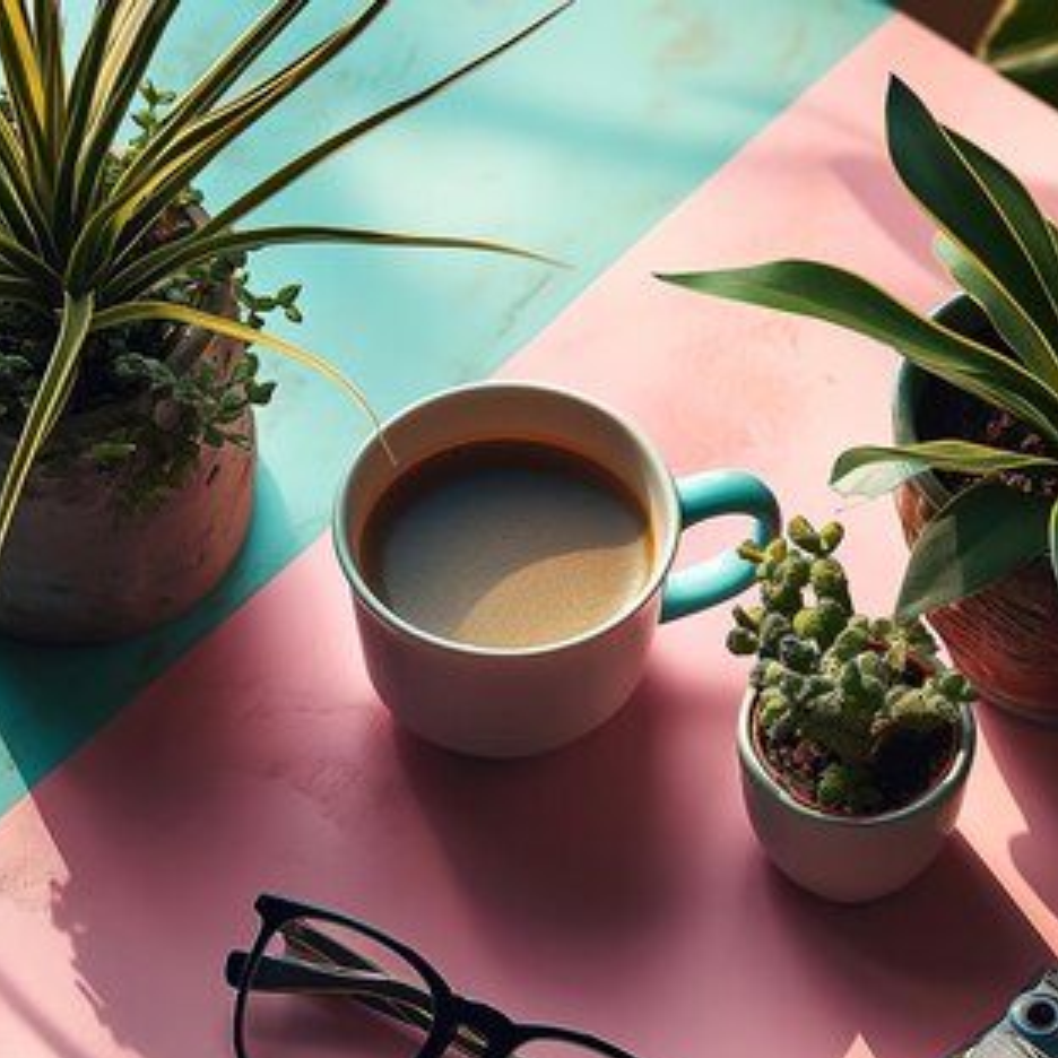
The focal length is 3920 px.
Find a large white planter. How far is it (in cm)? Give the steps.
Pixel: (849, 839)
Edges: (751, 822), (951, 832)
Size in the image = √((951 − 751)² + (832 − 822)²) = 200 px
Physical size ≈ 5.2 cm
Distance from the camera = focal length × physical size / size in the image = 3920 × 5.2 / 200 = 101.9 cm
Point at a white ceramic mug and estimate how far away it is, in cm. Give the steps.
Pixel: (567, 666)
Edges: (381, 696), (744, 473)
Size in the image = √((744 − 381)² + (696 − 473)²) = 426 px
Physical size ≈ 11.3 cm
Distance from the camera = focal length × physical size / size in the image = 3920 × 11.3 / 426 = 104.0 cm
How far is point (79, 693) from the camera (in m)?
1.077
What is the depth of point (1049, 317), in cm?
100.7
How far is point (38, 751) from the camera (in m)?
1.071
